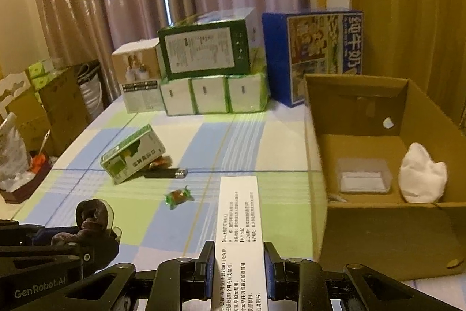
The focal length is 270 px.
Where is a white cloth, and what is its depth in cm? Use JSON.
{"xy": [421, 174], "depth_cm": 33.5}
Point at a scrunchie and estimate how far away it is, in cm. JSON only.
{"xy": [92, 217], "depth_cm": 18.6}
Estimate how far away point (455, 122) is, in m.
0.791
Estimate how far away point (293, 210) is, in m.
0.394
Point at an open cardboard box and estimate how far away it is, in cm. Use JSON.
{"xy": [385, 226], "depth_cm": 21.8}
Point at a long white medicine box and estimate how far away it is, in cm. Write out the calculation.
Position in the image: (240, 222)
Edges: (215, 250), (263, 250)
Apparent size = 263 - 215 = 48 px
Physical size ~ 2.3 cm
Depth = focal length * physical size / apparent size = 270 * 2.3 / 48 = 12.9 cm
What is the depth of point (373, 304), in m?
0.063
